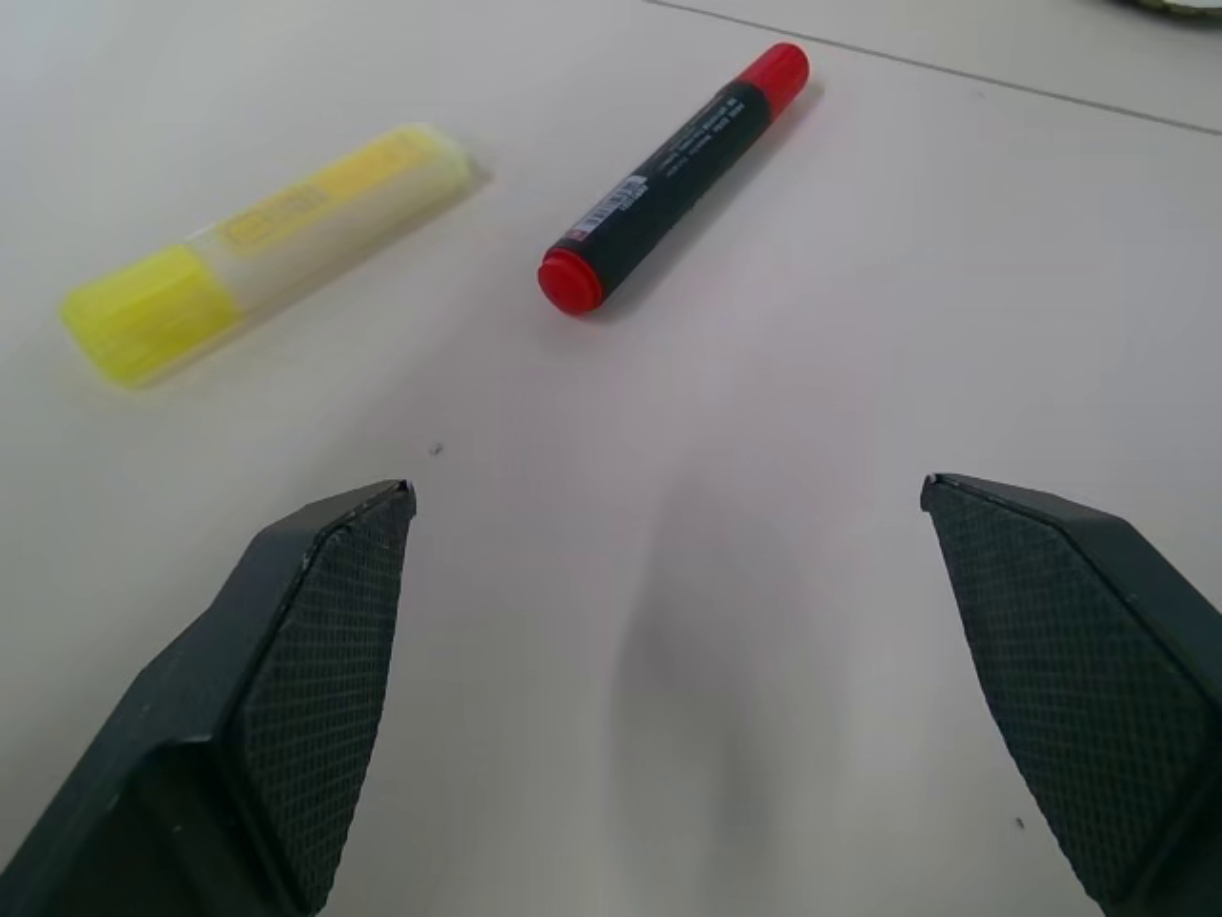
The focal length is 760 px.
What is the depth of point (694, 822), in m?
0.125
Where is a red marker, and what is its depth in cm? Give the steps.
Location: (671, 176)
Opposite edges: (653, 153), (697, 197)
Size in the image = √((697 - 653)² + (197 - 153)²) = 62 px
True size ≈ 1.7 cm
Depth = focal length × true size / size in the image = 760 × 1.7 / 62 = 20.8 cm
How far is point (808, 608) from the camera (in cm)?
14.5
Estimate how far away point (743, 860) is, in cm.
12.2
